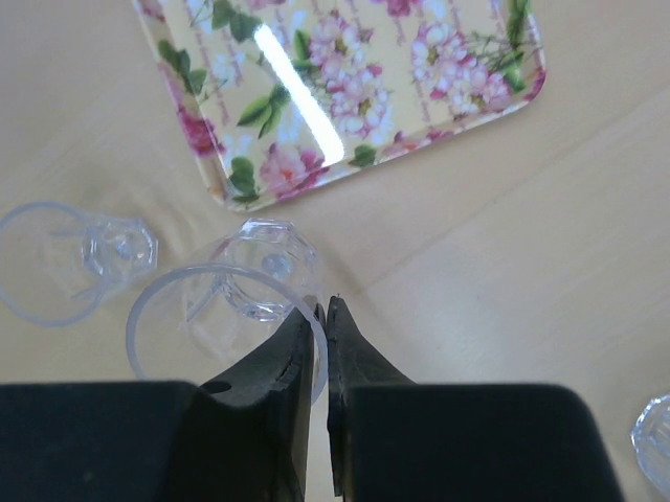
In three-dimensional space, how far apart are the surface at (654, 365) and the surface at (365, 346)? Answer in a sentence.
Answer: In the real scene, the surface at (654, 365) and the surface at (365, 346) are separated by 26.7 cm, point to point.
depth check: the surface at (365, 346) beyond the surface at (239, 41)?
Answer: No.
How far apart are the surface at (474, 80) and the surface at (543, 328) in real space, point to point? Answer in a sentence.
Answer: Between the surface at (474, 80) and the surface at (543, 328), the distance is 16.4 cm.
